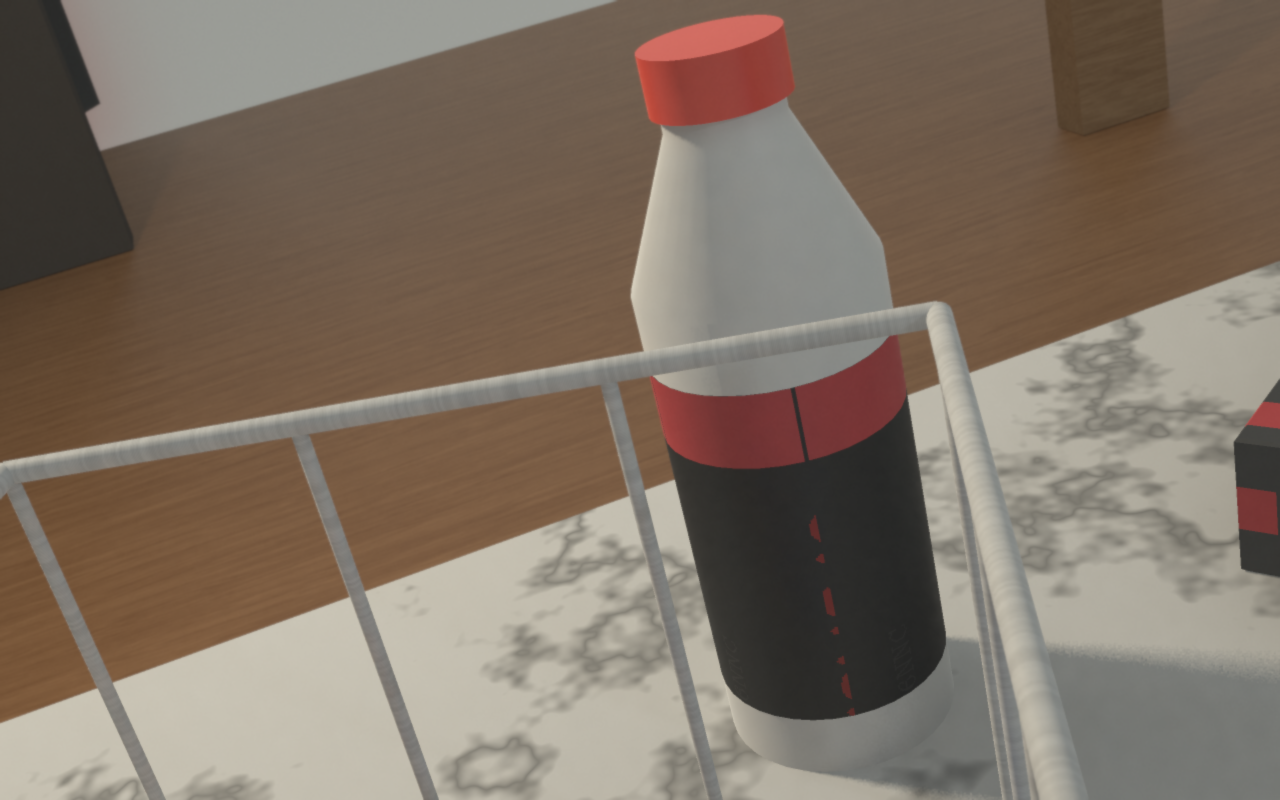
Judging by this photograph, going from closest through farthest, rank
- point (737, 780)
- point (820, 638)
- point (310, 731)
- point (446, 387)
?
point (446, 387) < point (820, 638) < point (737, 780) < point (310, 731)

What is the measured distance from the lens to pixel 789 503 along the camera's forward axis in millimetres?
311

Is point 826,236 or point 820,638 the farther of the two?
point 820,638

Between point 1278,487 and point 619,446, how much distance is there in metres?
0.18

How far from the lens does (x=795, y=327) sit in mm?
259

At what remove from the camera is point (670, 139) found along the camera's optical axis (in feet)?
0.98

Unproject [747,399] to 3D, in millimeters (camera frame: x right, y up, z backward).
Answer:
(22, 0, -301)

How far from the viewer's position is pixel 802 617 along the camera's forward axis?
1.061 feet

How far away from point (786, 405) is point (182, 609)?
1672mm

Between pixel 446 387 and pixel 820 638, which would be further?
pixel 820 638

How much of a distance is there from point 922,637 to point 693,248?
10.7cm

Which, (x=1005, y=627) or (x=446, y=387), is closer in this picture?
(x=1005, y=627)

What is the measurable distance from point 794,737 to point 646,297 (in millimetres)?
109

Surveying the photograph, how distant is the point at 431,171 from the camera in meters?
3.45

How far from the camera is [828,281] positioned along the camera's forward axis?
29.5cm

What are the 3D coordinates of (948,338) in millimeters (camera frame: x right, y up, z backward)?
(50, 10, -242)

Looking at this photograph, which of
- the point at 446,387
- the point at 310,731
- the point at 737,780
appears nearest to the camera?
the point at 446,387

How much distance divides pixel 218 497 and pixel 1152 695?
6.268 ft

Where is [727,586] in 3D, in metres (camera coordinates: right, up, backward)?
(0.019, -0.041, -0.329)

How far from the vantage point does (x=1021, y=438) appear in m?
0.46

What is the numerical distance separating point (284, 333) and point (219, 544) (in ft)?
2.50

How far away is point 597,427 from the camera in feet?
6.70

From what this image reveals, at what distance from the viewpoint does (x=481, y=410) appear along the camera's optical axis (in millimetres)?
2180
